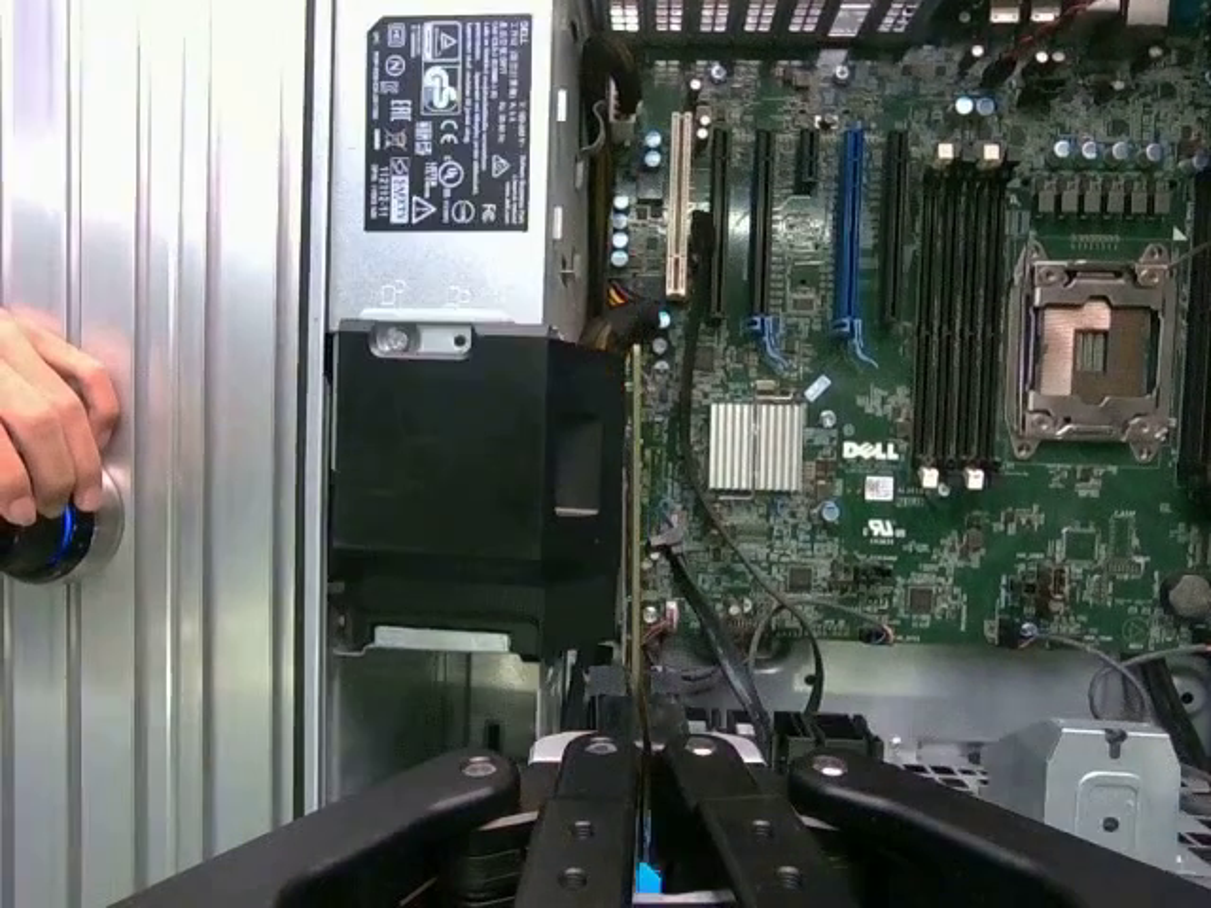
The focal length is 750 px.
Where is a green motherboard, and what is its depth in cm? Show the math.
Position in the image: (939, 477)
Edge pixels: (911, 52), (911, 642)
Size in pixels = 642 - 52 = 590 px
Actual size ≈ 28.5 cm
Distance from the camera = focal length · actual size / size in pixels = 750 · 28.5 / 590 = 36.2 cm
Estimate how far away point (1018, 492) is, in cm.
35.7
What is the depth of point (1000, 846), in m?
0.08
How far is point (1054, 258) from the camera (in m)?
0.35
